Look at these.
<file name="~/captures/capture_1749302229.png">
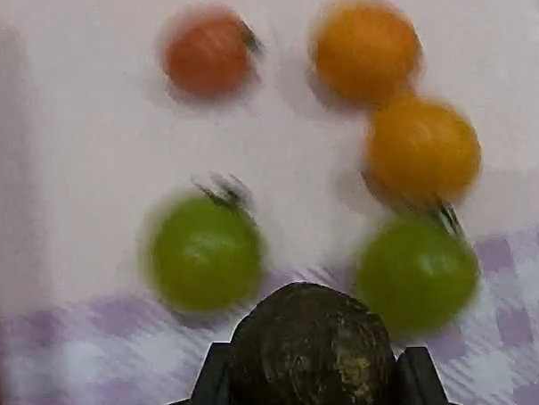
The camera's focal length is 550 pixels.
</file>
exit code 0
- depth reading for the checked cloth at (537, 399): 0.165 m.
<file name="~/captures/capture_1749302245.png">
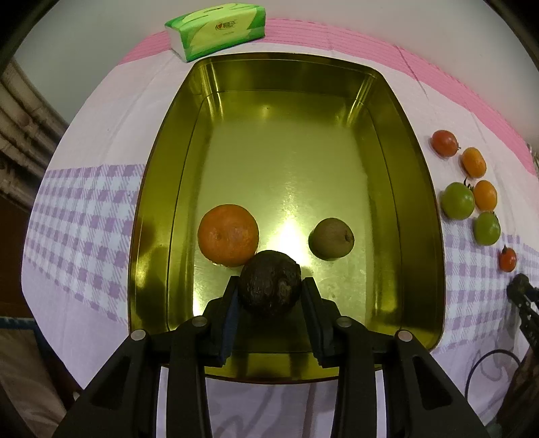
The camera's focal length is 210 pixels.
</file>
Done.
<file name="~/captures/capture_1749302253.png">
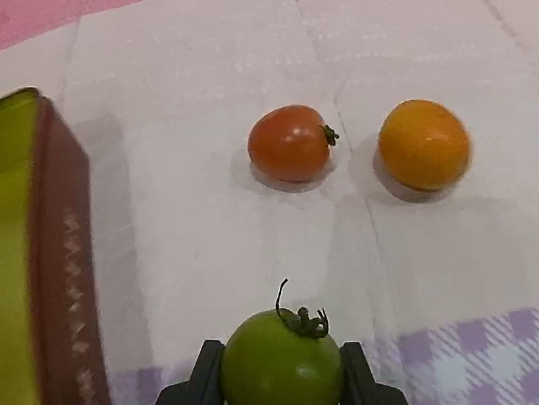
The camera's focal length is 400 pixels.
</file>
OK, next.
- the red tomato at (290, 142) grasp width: 0.034 m.
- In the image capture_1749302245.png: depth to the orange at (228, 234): 0.112 m.
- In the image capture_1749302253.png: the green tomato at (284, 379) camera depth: 0.097 m.
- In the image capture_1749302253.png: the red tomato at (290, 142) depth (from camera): 0.151 m.
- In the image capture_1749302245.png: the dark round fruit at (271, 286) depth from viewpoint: 0.102 m.
